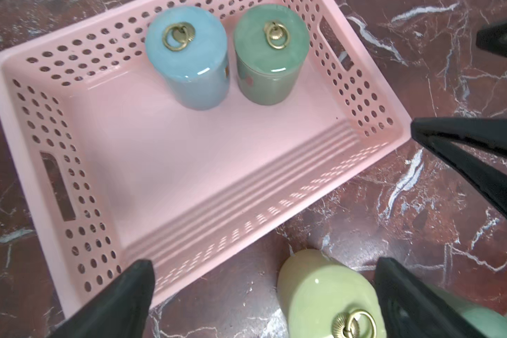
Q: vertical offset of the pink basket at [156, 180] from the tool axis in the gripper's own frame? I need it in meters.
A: 0.085 meters down.
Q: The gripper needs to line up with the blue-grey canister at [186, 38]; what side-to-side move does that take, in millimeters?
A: 73 millimeters left.
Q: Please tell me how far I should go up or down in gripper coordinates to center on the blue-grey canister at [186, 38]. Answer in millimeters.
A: 65 millimeters up.
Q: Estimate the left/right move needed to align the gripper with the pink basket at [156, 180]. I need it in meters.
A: 0.129 meters left.
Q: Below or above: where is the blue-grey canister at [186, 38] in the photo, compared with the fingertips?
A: Above.
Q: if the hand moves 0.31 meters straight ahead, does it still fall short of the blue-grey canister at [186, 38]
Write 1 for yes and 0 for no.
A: 0
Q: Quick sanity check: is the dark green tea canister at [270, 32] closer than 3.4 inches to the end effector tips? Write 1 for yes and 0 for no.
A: 0
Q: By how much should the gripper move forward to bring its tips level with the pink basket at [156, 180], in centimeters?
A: 16.7 centimeters.
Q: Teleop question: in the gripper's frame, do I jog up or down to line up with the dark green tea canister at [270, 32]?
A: Up.
